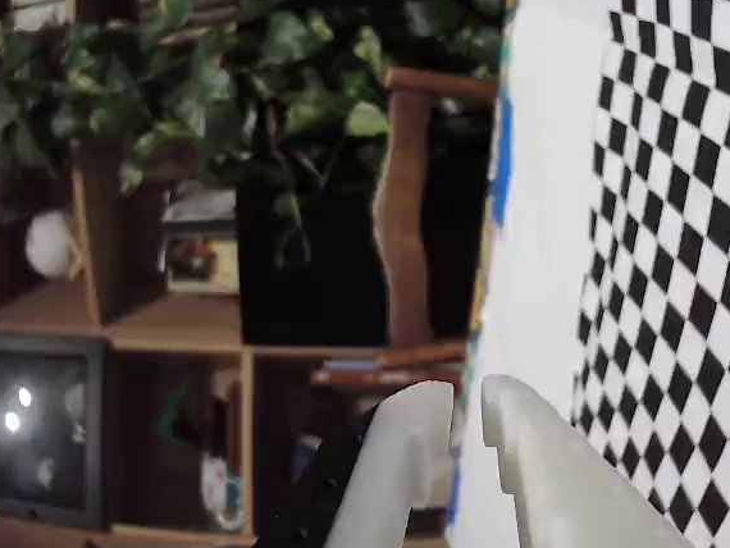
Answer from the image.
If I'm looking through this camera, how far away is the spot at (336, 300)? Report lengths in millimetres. 1286mm.
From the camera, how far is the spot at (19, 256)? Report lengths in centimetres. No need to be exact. 162cm.
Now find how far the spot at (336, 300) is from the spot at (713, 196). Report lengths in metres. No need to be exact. 1.05m.
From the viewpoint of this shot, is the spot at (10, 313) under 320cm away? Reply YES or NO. YES.
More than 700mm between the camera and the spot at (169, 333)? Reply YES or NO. YES.
